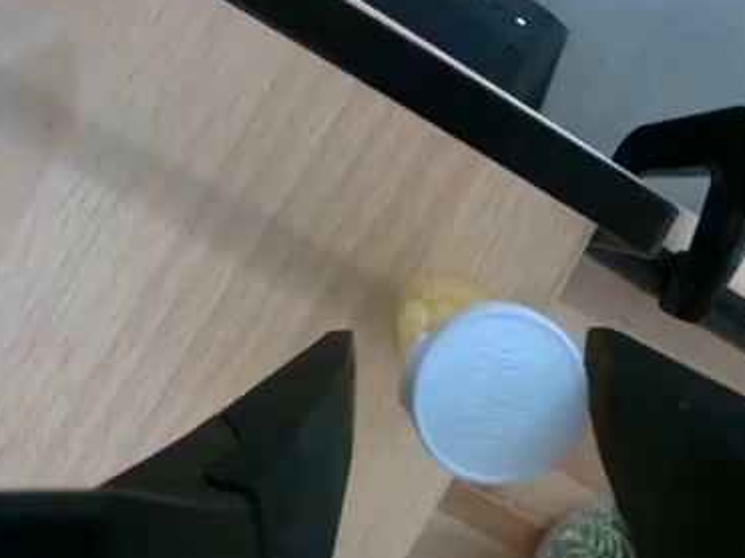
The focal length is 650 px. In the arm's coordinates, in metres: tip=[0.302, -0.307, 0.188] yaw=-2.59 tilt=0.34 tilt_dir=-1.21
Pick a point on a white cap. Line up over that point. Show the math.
White cap: pixel (497, 392)
Going straight down, the gripper lands at: (481, 353)
Gap right in the picture: about -0.001 m
Gap up in the picture: about -0.003 m
Picture right, in the arm's axes = (cos(yaw), sin(yaw)) = (cos(-2.59), sin(-2.59)) = (-0.852, -0.524)
Picture up, in the arm's axes = (-sin(yaw), cos(yaw)) = (0.524, -0.852)
Move = gap right * picture right + gap up * picture up = -0.001 * (-0.852, -0.524) + (-0.003) * (0.524, -0.852) = (-0.001, 0.003) m
Goal = tip + move = (0.302, -0.307) + (-0.001, 0.003) = (0.301, -0.304) m
Length of the move = sqrt((-0.001)^2 + 0.003^2) = 0.003 m
Lined up before moving (within 0.02 m)? 0.003 < 0.02, so yes
